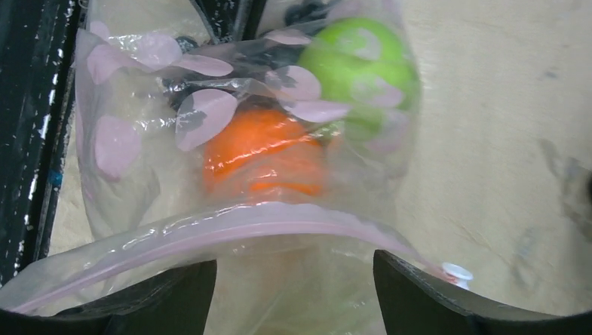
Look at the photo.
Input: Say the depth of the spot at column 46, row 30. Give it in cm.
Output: 25.0
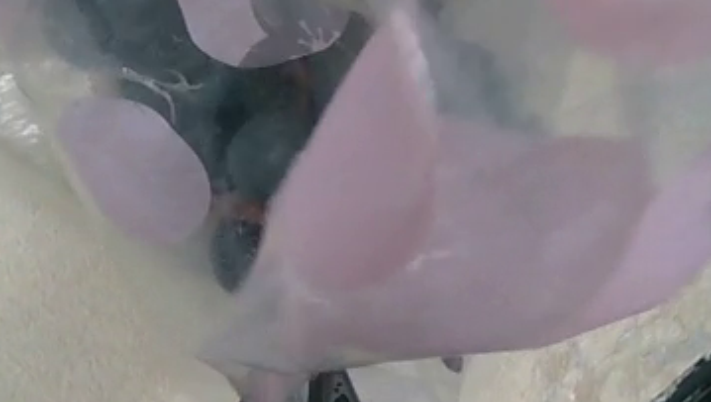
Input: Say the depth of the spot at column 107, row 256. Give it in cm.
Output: 18.6
